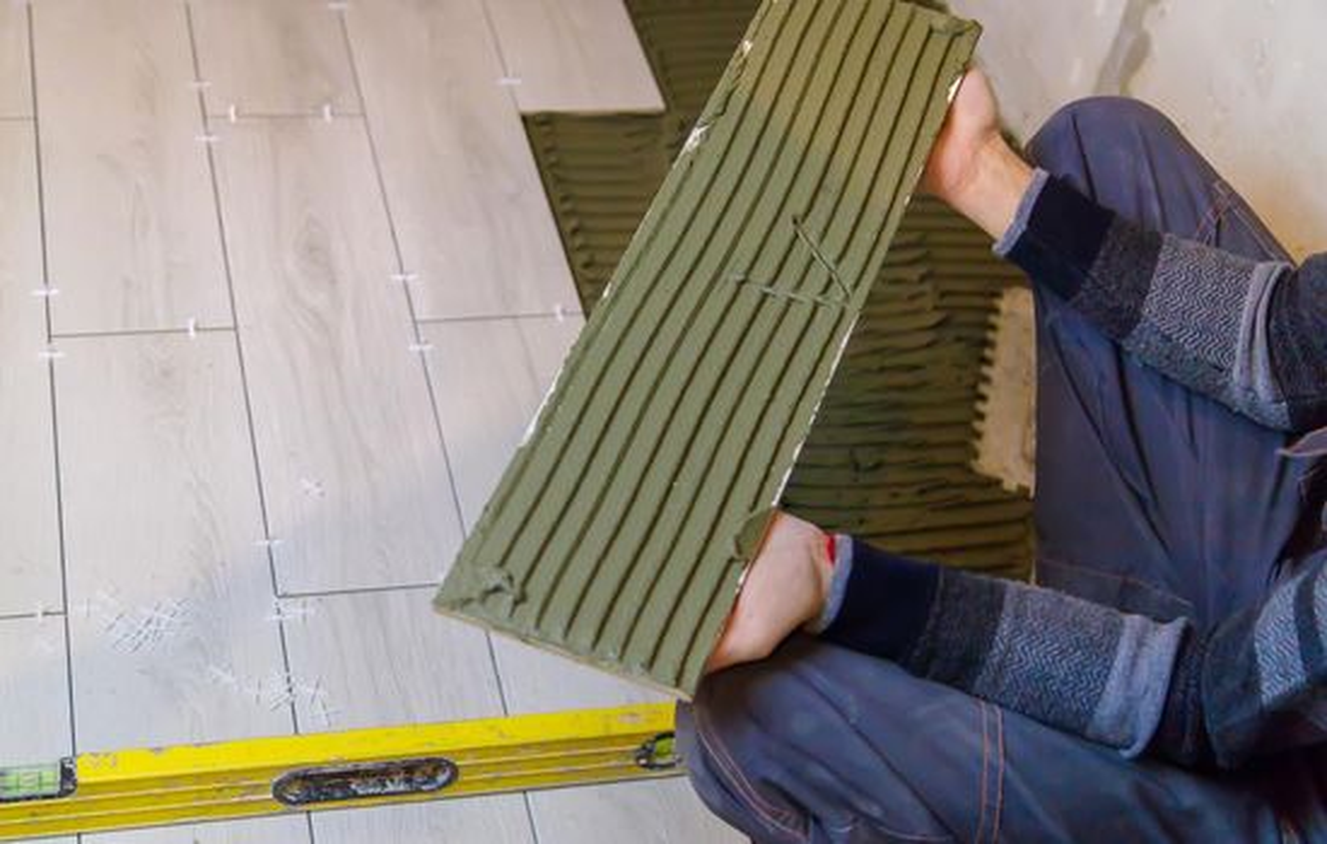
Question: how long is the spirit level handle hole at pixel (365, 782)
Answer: Maybe 0.14 m.

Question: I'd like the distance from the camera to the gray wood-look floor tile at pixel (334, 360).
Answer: It's 2.23 m away.

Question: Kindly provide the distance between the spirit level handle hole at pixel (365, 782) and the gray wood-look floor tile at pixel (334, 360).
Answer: About 0.47 m, straight-line.

